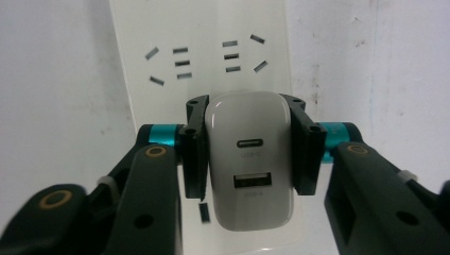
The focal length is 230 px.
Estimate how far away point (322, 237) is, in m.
0.169
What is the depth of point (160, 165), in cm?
6.8
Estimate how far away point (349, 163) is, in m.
0.068
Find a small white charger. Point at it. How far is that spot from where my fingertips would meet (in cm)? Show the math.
Where the fingertips would meet: pixel (242, 140), depth ~ 11.2 cm
Small white charger: pixel (247, 118), depth ~ 9.1 cm
Forward = object depth - fingertip depth = 9.1 - 11.2 = -2.1 cm
Right of the fingertips ~ 0.0 cm
Down from the fingertips ~ -1.0 cm
Total distance = sqrt(forward**2 + right**2 + down**2) = sqrt((-2.1)**2 + 0.0**2 + (-1.0)**2) = 2.3 cm
